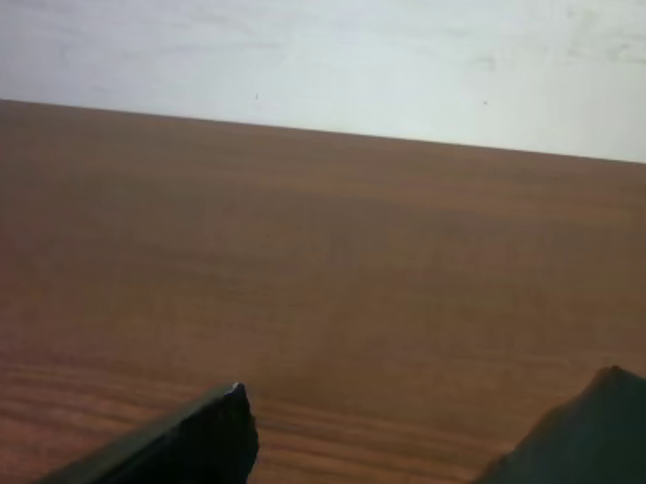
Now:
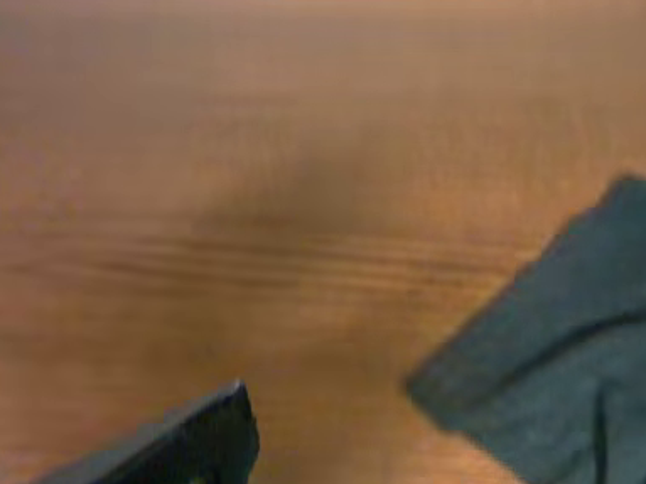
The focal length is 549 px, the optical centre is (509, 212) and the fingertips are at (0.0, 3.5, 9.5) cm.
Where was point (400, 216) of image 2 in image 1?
[370, 394]
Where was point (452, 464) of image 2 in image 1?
out of view
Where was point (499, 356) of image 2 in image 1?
out of view
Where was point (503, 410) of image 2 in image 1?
out of view
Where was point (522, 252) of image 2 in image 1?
[497, 444]
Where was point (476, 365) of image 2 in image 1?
out of view
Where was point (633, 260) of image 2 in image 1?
[622, 461]
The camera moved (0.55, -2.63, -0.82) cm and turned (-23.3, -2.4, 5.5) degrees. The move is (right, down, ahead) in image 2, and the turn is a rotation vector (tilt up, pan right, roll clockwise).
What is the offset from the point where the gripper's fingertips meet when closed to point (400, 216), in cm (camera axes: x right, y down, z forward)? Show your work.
In image 1: (370, 394)
Lens distortion: small
With the camera's turn undone = (370, 394) rotated by (23.3, 2.4, -5.5) degrees = (407, 175)
Parallax in y = 175 - 216 = -41 px
Pixels from centre = 175 - 212 = -37 px
Depth = (focal length · move down - pixels from centre · move ahead) / parallax = (549 · (-2.63) - (-37) · (-0.82)) / (-41) = (-1443.87 - 30.34) / (-41) = -1474.21 / (-41) = 36.0 cm
Right of the camera = (x - centre x) · depth / focal length = (400 - 509) · 36.0 / 549 = -7.1 cm
Down from the camera = (y - centre y) · depth / focal length = (216 - 212) · 36.0 / 549 = 0.3 cm
From the fingertips = (right, down, depth) - fingertips = (-7.1, 0.3, 36.0) - (0.0, 3.5, 9.5) = (-7.1, -3.2, 26.5) cm
Between the fingers? no
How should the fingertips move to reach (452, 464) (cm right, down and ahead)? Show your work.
In image 1: out of view, so can't triangulate
Depth ≈ 25.9 cm
Right of the camera = (x - centre x) · depth / focal length = (452 - 509) · 25.9 / 549 = -2.7 cm
Down from the camera = (y - centre y) · depth / focal length = (464 - 212) · 25.9 / 549 = 11.9 cm
From the fingertips = (right, down, depth) - fingertips = (-2.7, 11.9, 25.9) - (0.0, 3.5, 9.5) = (-2.7, 8.4, 16.4) cm
Between the fingers? no
